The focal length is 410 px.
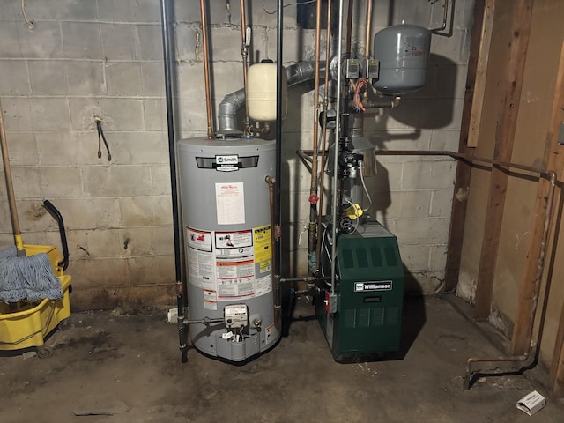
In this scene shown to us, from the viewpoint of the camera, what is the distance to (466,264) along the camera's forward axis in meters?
2.76

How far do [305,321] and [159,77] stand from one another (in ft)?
5.56

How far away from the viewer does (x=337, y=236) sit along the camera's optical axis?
212 cm

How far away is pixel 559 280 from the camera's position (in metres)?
1.97

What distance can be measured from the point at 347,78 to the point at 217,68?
0.79 meters

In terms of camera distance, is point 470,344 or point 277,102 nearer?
point 277,102

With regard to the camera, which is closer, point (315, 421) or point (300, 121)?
point (315, 421)

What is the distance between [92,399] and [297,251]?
4.67 ft

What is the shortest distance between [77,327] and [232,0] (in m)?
2.13

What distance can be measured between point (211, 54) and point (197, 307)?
141 cm

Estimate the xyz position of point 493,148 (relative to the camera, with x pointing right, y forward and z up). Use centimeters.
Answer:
(123, 237, 37)

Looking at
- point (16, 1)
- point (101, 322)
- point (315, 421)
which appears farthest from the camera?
point (101, 322)

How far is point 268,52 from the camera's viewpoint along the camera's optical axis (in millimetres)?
2365

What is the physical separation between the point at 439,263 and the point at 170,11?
7.72 feet

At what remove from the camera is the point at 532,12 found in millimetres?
2061

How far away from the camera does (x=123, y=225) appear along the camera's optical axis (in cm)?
255

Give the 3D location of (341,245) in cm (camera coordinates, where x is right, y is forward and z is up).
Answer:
(30, 205, -17)

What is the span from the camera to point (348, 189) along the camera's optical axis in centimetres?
225

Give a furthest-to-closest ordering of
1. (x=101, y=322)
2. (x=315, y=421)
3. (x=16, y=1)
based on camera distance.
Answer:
(x=101, y=322), (x=16, y=1), (x=315, y=421)

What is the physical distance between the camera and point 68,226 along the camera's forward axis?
2504 millimetres

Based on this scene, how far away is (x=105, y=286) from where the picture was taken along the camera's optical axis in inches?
104

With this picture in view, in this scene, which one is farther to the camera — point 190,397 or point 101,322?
point 101,322

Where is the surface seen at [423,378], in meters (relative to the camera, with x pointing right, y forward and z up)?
(0.71, 2.05, -0.84)
